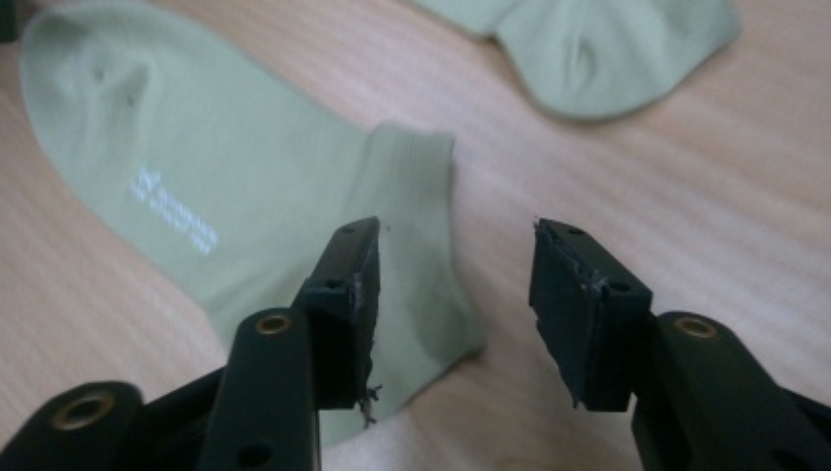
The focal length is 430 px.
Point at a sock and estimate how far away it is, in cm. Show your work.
Location: (218, 169)
Endpoints: (199, 300), (298, 93)
Size in the image = sqrt((298 - 199)^2 + (300 - 93)^2) = 229 px
Real size: about 8.2 cm
Distance from the camera = focal length * real size / size in the image = 430 * 8.2 / 229 = 15.4 cm
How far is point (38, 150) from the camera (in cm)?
16.7
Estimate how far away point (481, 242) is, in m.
0.137
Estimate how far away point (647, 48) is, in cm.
15.1
